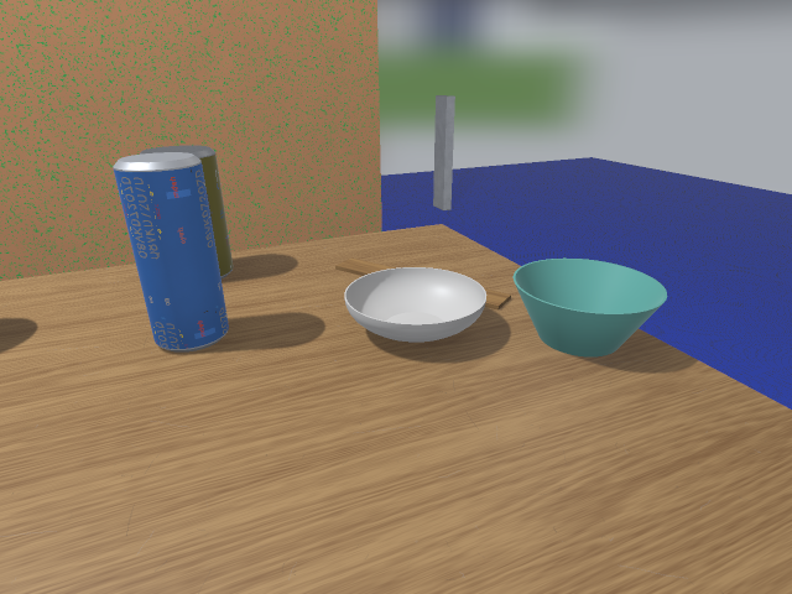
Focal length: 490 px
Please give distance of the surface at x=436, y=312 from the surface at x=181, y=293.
roughly 19.2 centimetres
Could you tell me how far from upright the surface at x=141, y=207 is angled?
roughly 0 deg
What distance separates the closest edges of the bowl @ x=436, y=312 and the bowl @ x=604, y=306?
roughly 2.2 centimetres
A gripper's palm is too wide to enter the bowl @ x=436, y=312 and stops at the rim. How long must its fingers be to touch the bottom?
roughly 2.8 centimetres
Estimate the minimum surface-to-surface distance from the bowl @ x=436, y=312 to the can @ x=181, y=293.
roughly 9.0 centimetres
